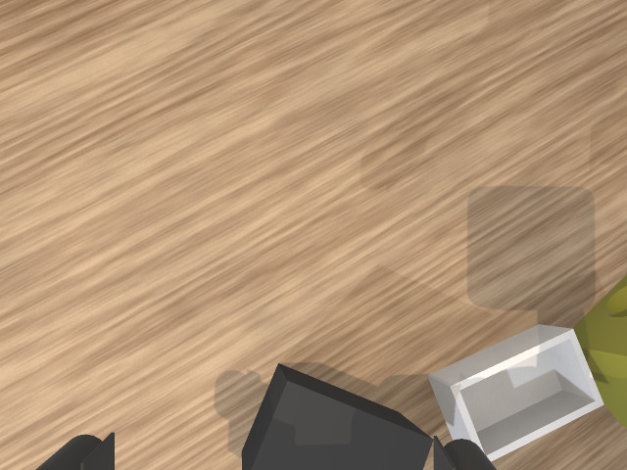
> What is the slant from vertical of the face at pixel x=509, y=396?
90 degrees
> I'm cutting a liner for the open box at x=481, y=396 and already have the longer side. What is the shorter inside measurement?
3 cm
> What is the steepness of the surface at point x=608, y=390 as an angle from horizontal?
90 degrees
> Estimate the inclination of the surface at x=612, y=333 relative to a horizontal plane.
90 degrees
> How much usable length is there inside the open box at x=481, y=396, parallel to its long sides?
6 cm
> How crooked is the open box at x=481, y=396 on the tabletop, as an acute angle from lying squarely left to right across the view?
22 degrees
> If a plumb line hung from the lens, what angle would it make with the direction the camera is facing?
10 degrees
